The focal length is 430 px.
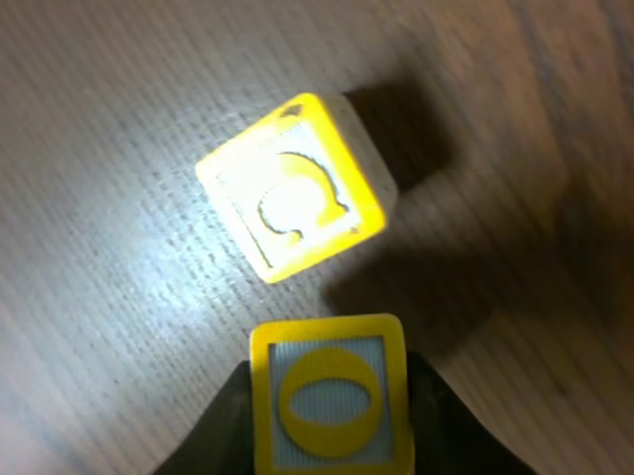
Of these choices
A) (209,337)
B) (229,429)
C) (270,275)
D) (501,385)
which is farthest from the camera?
(209,337)

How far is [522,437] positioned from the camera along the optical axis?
0.391ft

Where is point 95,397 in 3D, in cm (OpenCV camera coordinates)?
(-8.1, 5.9, 15.7)

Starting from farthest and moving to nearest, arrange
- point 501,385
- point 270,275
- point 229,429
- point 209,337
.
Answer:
point 209,337 → point 501,385 → point 270,275 → point 229,429

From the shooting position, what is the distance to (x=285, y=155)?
0.08 m

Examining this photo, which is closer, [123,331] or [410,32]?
[410,32]

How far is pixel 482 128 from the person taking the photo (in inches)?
3.92

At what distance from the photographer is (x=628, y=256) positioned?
9.9 cm

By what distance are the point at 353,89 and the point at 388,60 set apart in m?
0.01

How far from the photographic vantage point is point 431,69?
0.324 ft

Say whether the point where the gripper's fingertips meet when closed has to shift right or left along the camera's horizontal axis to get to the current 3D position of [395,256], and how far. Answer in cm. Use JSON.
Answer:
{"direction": "right", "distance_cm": 2.1}

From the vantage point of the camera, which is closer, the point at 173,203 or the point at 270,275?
the point at 270,275

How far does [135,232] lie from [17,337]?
7.2cm

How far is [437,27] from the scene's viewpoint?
3.78 inches

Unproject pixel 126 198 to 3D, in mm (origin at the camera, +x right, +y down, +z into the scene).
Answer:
(-58, -12, 130)

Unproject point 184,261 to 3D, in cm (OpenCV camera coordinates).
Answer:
(-4.0, 0.7, 13.1)

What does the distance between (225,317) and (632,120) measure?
11.6cm

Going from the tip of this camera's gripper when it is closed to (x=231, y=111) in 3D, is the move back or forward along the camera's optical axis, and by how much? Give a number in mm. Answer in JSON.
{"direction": "forward", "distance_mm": 19}

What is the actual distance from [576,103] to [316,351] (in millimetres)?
78

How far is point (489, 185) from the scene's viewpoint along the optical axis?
0.10 meters

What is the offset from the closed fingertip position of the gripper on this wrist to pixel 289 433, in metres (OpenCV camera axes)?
(-0.005, 0.002, -0.016)

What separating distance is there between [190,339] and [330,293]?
5.1cm

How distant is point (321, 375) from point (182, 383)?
0.08 meters

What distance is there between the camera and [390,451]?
80 millimetres

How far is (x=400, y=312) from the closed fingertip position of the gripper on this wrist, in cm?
3.5

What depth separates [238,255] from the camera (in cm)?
12.5

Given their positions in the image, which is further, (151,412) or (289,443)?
(151,412)
